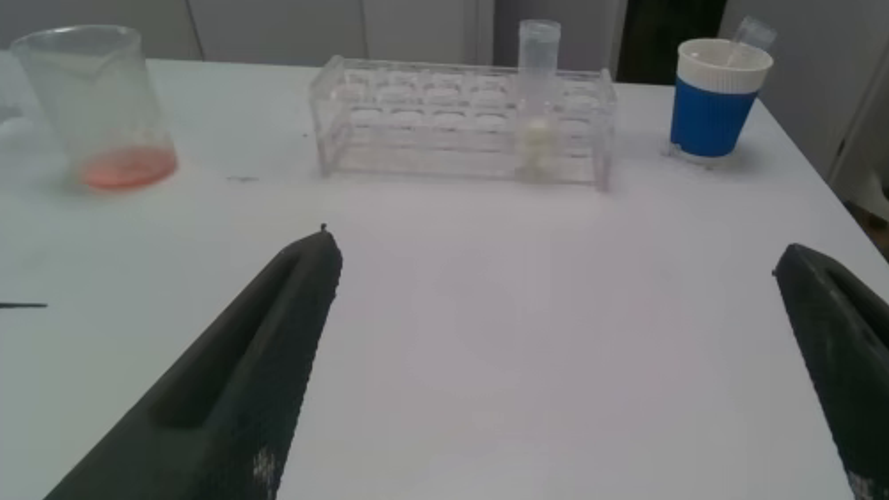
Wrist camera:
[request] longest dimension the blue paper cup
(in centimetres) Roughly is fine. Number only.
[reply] 10
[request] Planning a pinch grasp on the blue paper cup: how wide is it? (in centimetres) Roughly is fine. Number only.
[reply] 6
